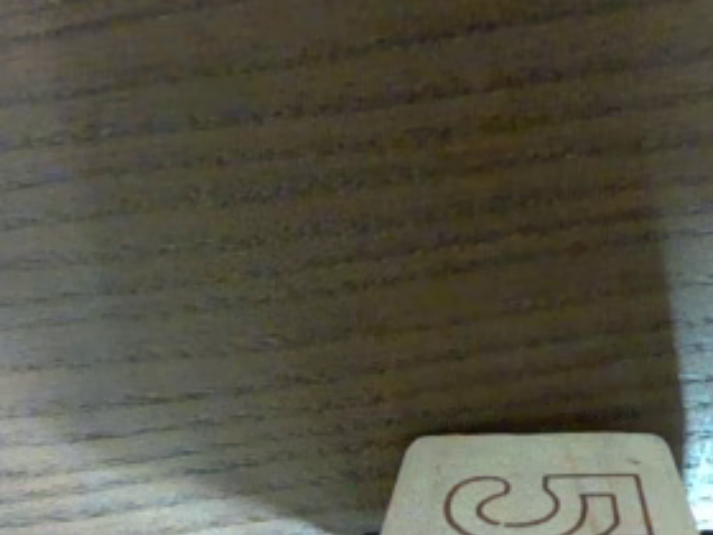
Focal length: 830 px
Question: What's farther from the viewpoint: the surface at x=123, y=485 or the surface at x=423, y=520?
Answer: The surface at x=123, y=485

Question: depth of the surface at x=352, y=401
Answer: Approx. 96 millimetres

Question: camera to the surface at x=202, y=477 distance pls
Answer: Approx. 101 millimetres

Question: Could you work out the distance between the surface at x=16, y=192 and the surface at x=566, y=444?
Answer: Approx. 63 millimetres

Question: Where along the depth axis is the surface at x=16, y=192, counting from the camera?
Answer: Approx. 92 millimetres

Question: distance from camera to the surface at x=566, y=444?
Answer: Approx. 89 millimetres

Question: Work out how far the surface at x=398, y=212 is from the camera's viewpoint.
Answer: Approx. 88 millimetres

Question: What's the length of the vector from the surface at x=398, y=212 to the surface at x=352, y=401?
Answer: Approx. 23 millimetres

